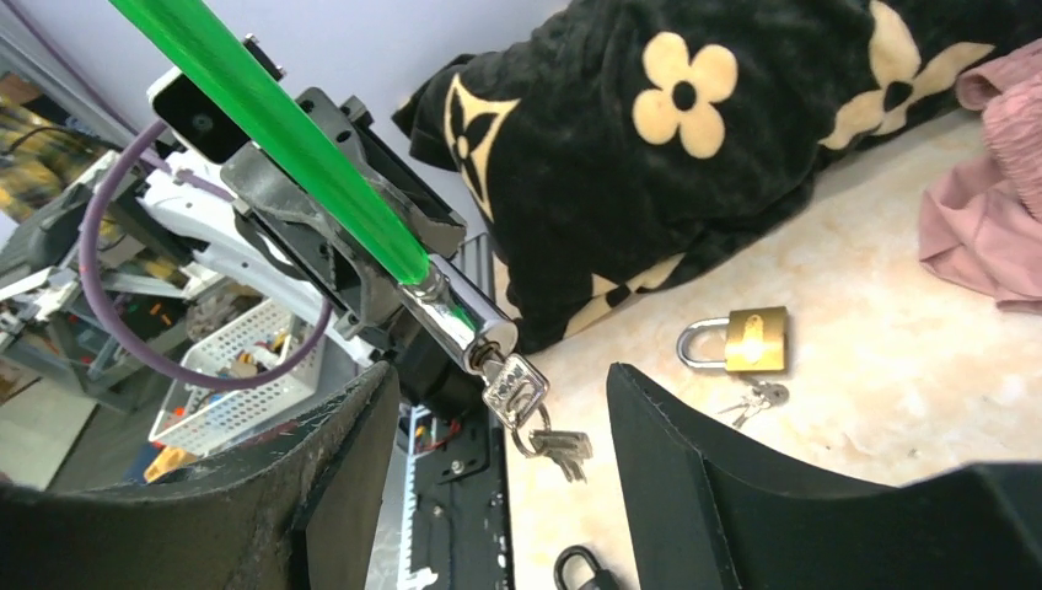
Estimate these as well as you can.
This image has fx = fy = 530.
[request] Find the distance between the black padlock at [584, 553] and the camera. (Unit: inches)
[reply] 17.6 in
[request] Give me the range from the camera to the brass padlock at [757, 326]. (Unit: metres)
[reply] 0.483 m
